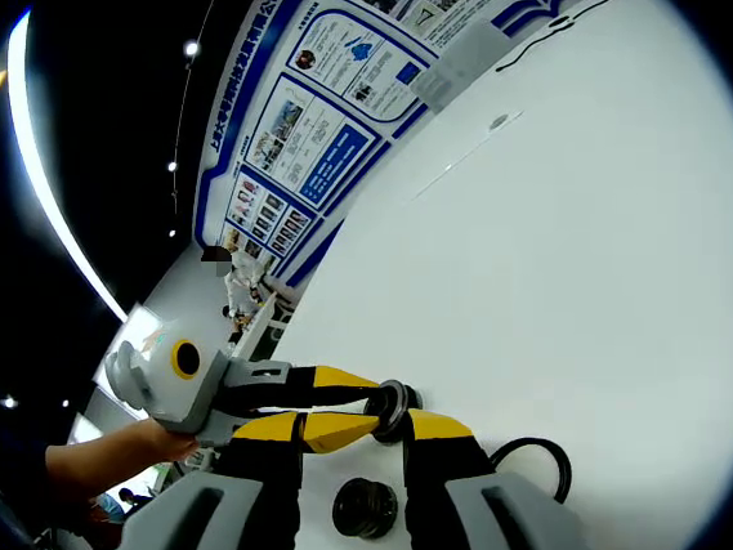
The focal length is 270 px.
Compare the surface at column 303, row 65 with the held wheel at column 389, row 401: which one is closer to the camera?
It looks like the held wheel at column 389, row 401 is nearer.
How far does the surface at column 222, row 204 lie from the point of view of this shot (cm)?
Around 322.1cm.
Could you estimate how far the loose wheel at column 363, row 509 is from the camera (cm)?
11.2cm or so.
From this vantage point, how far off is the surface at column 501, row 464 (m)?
I'd estimate 0.093m.
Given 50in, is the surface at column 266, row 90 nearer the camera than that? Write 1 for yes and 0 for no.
0
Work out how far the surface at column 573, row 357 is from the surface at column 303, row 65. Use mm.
Estimated: 2456mm.
